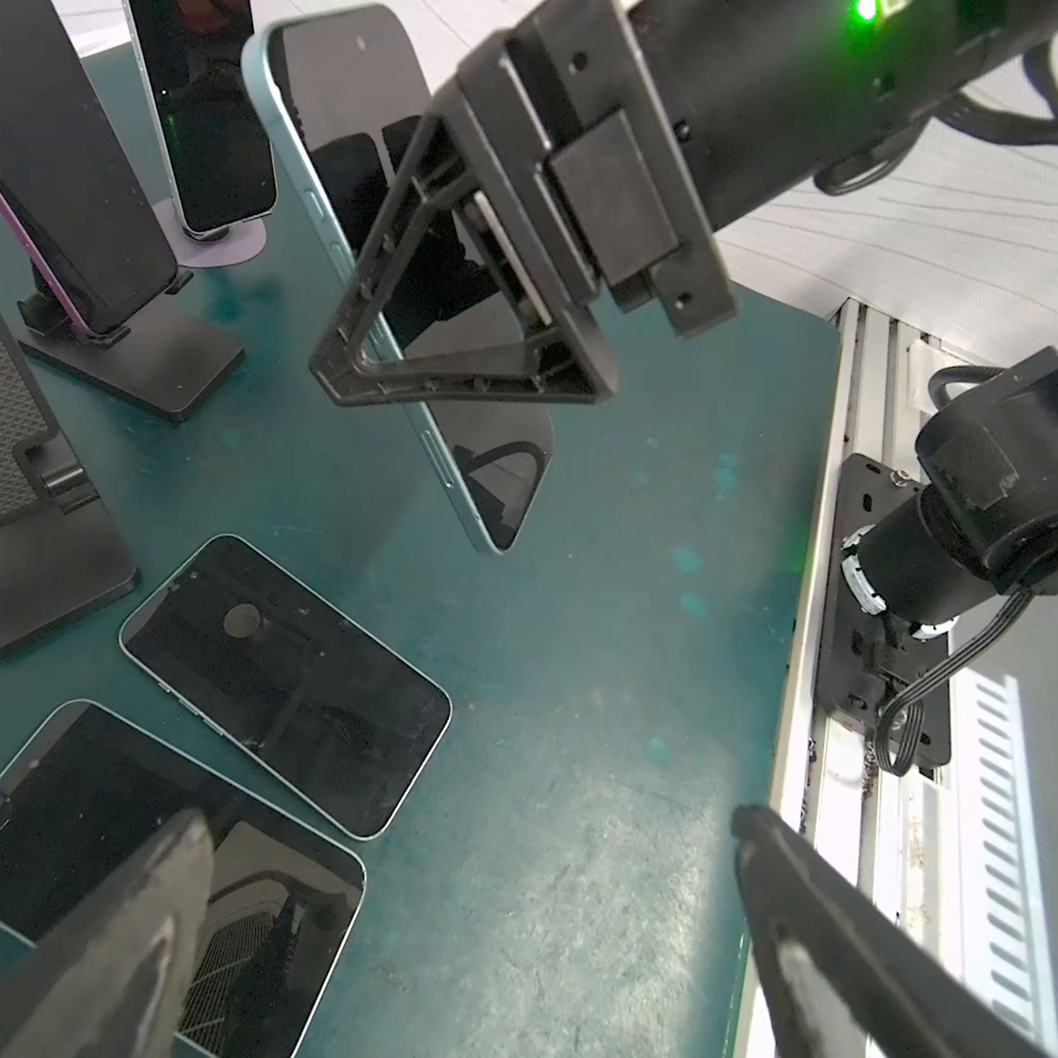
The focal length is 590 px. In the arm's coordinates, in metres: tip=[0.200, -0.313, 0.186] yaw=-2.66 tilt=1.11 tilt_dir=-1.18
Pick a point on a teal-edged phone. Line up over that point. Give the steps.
Teal-edged phone: at (337, 90)
Going straight down, the gripper lands at: (385, 924)
Error right in the picture: about -0.038 m
Error up in the picture: about 0.149 m
Picture right, in the arm's axes = (cos(yaw), sin(yaw)) = (cos(-2.66), sin(-2.66)) = (-0.886, -0.463)
Picture up, in the arm's axes = (-sin(yaw), cos(yaw)) = (0.463, -0.886)
Move = error right * picture right + error up * picture up = -0.038 * (-0.886, -0.463) + 0.149 * (0.463, -0.886) = (0.103, -0.114) m
Goal = tip + move = (0.200, -0.313) + (0.103, -0.114) = (0.303, -0.427) m
Distance to move = sqrt(0.103^2 + (-0.114)^2) = 0.154 m
Lined up already (within 0.02 m)? 0.154 >= 0.02, so no
